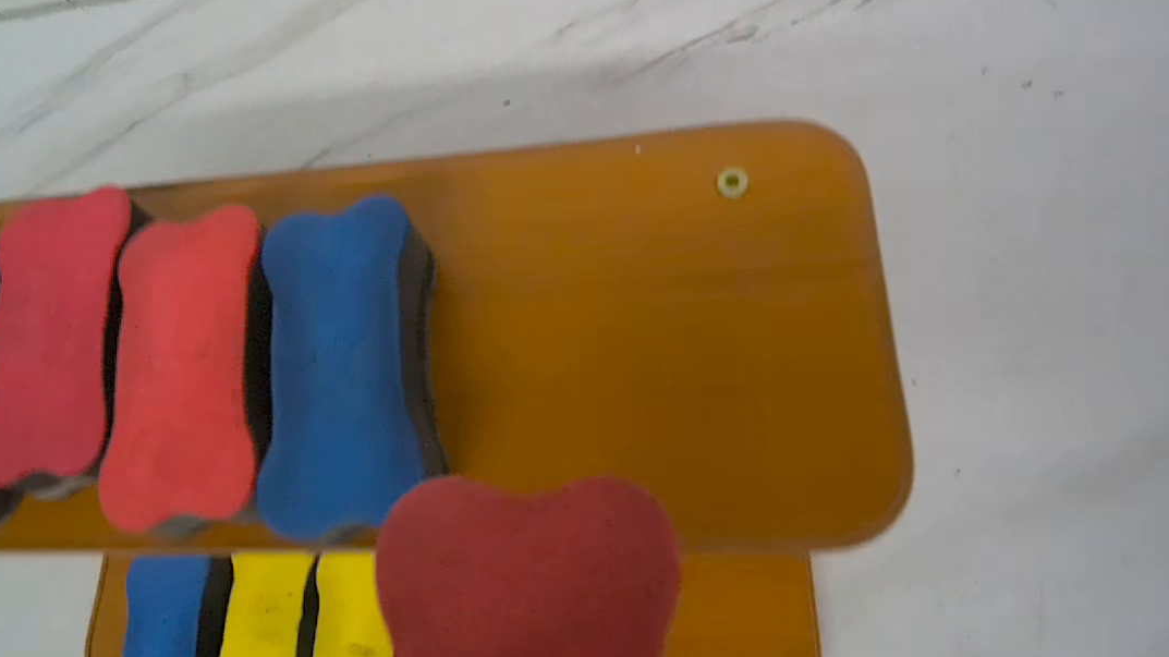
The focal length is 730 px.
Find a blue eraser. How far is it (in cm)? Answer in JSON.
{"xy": [348, 266], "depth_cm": 17.0}
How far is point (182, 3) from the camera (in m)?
0.465
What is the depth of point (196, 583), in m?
0.294
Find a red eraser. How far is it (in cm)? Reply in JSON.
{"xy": [43, 416], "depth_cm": 17.3}
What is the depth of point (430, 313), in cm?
17.9
